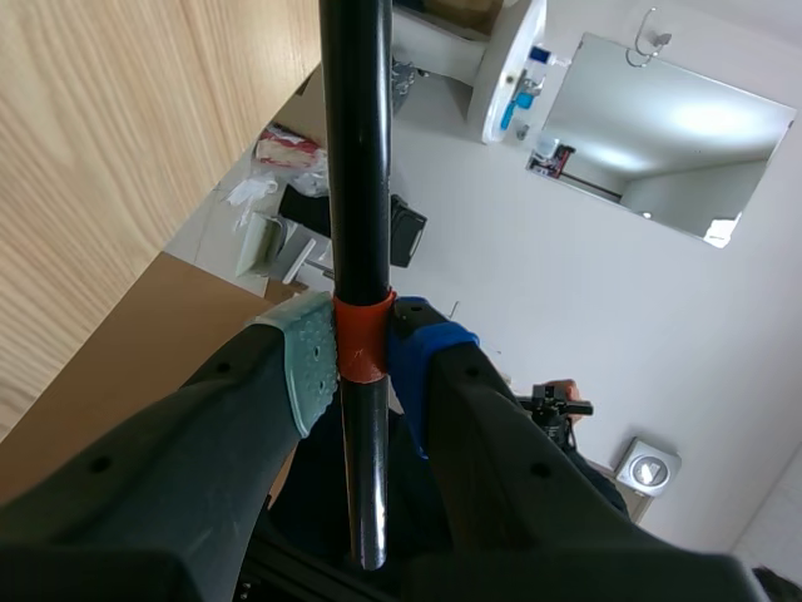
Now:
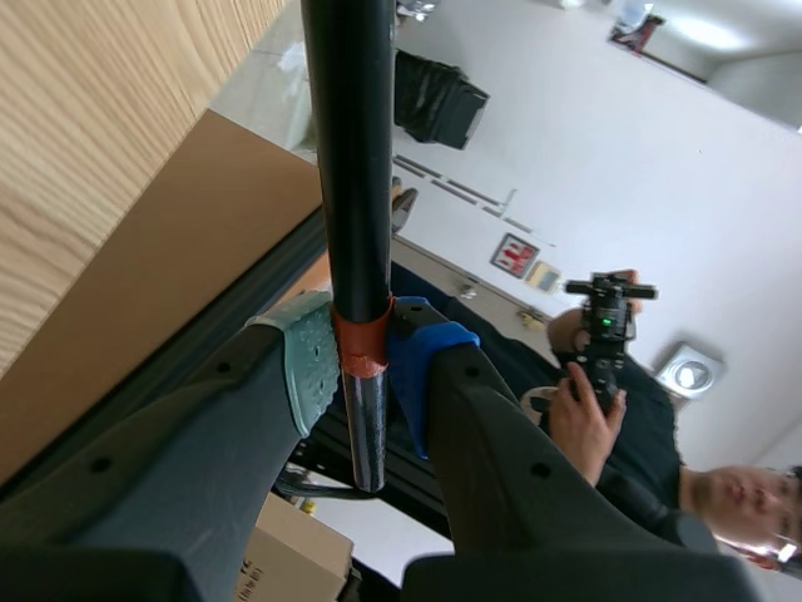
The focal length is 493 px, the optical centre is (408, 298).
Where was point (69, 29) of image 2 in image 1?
[28, 227]
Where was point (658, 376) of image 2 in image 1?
[617, 475]
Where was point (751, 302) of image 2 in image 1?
[690, 394]
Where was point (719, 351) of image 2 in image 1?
[672, 445]
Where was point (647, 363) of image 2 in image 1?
[605, 462]
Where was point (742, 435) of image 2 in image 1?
[709, 531]
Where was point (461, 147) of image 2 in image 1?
[406, 265]
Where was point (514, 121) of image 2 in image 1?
[452, 239]
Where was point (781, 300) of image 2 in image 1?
[717, 389]
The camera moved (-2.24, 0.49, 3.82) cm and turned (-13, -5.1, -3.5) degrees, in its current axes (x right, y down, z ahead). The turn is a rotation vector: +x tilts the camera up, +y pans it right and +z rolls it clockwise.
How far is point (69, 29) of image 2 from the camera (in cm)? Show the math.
Match in image 1: (28, 227)
Lens distortion: small
Corrected for the turn = (28, 227) rotated by (13, 5.1, 3.5) degrees = (81, 93)
Parallax in y = 93 - 29 = 64 px
Pixels from centre = 93 - 298 = -205 px
Depth = (focal length * move down - pixels from centre * move ahead) / parallax = (493 * 0.49 - (-205) * 3.82) / 64 = (241.57 - (-783.1)) / 64 = 1024.67 / 64 = 16.0 cm
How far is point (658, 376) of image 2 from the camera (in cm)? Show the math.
Match in image 1: (617, 475)
Lens distortion: small
Corrected for the turn = (617, 475) rotated by (13, 5.1, 3.5) degrees = (649, 374)
Parallax in x = 649 - 658 = -9 px, too small to triangulate
Depth ≈ 231.6 cm
